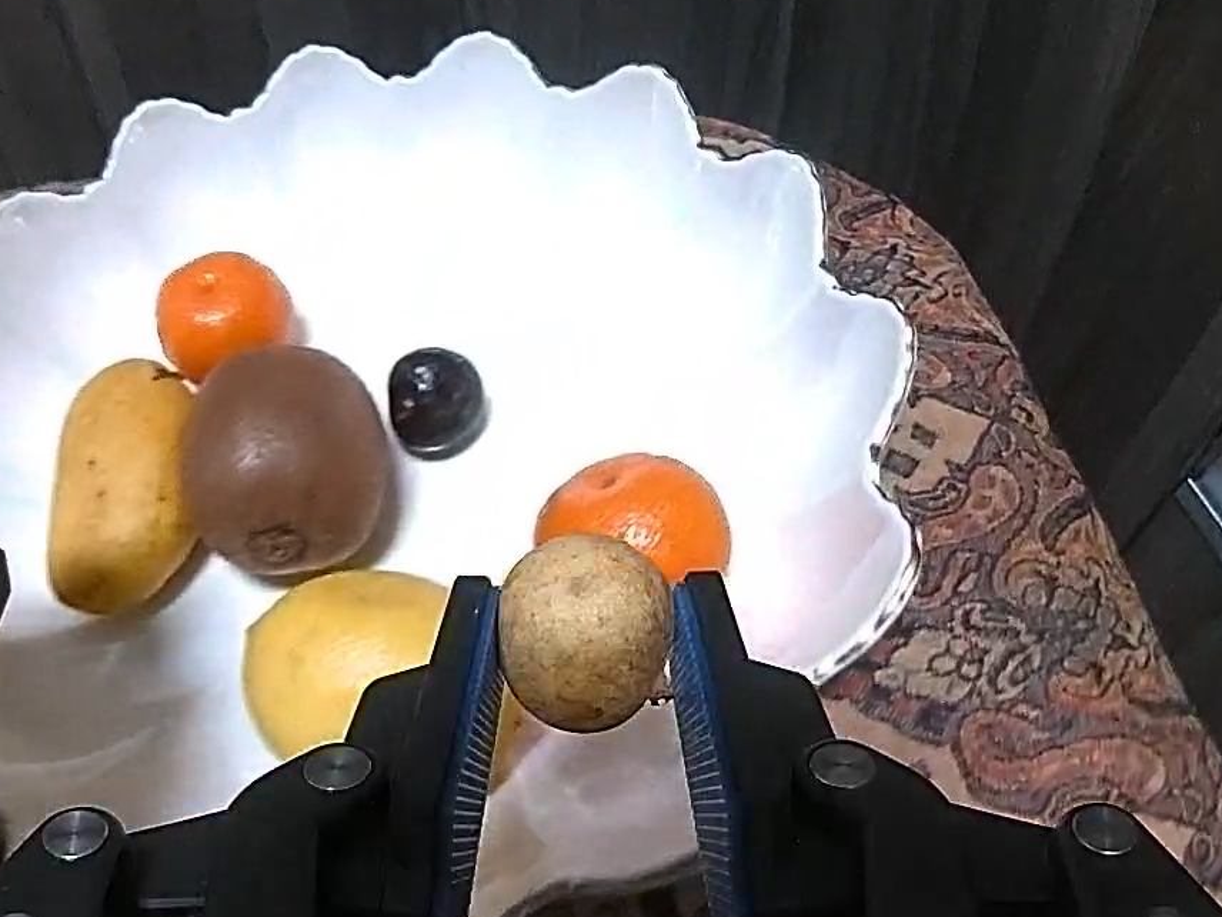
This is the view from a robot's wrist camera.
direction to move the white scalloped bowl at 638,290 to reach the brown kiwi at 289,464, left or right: left
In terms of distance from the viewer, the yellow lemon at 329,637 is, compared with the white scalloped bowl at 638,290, closer.
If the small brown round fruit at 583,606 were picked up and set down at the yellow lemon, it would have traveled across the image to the left.
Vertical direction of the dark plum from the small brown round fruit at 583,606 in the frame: up
